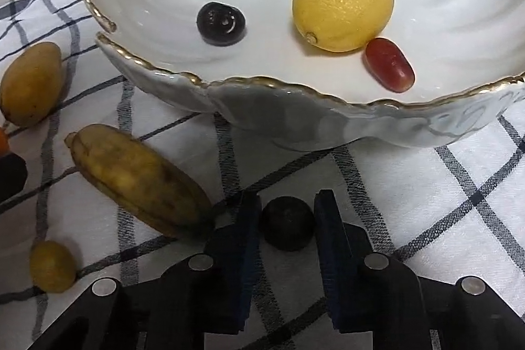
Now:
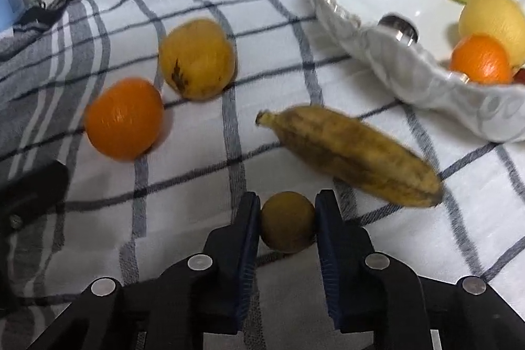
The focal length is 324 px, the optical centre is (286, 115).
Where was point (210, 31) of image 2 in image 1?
[34, 59]
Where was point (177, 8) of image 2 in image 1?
[45, 30]
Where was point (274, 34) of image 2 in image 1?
hidden
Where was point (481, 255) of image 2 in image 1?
[280, 302]
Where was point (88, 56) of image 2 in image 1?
out of view
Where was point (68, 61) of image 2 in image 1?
out of view
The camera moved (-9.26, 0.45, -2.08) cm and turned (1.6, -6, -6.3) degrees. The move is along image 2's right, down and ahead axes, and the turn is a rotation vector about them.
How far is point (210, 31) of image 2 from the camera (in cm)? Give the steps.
Match in image 1: (34, 59)
Lens distortion: too large to triangulate
Depth by eye ~ 20.1 cm
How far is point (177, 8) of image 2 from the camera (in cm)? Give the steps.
Match in image 1: (45, 30)
Lens distortion: too large to triangulate
Depth by eye ~ 29.0 cm
